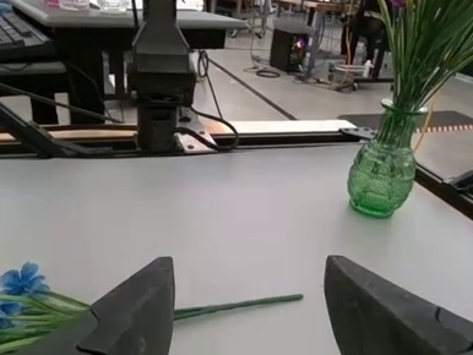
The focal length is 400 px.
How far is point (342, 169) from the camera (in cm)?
58.7
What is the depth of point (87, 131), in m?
0.611
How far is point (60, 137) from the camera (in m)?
0.578
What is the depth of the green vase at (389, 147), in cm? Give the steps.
True size ≈ 12.6 cm
Edge pixels: (370, 216), (401, 110)
Size in pixels = sqrt((401 - 370)^2 + (216 - 110)^2) = 110 px
Depth = focal length * true size / size in pixels = 400 * 12.6 / 110 = 45.8 cm
